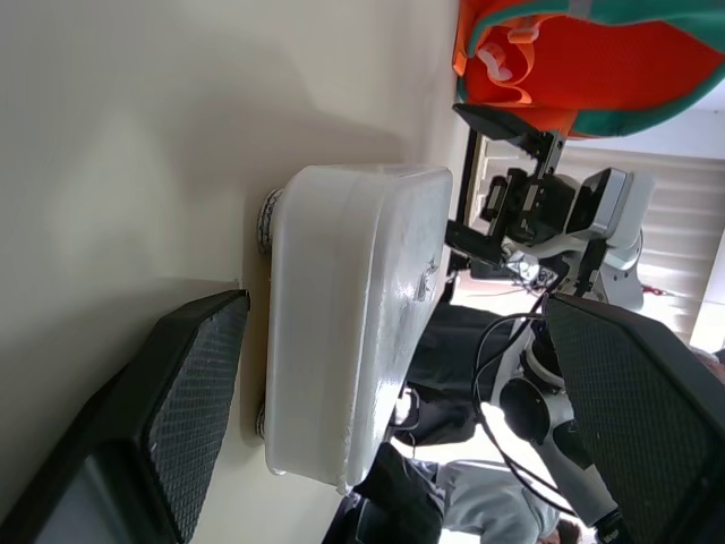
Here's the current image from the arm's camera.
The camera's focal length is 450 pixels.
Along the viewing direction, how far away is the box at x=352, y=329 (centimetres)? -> roughly 9.2 cm
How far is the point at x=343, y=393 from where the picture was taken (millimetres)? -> roughly 98 mm
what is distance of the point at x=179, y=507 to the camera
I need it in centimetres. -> roughly 6.6 cm
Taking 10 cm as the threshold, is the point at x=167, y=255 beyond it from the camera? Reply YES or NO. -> NO
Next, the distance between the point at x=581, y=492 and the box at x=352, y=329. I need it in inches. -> roughly 15.3 in
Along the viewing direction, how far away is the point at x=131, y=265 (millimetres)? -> roughly 73 mm
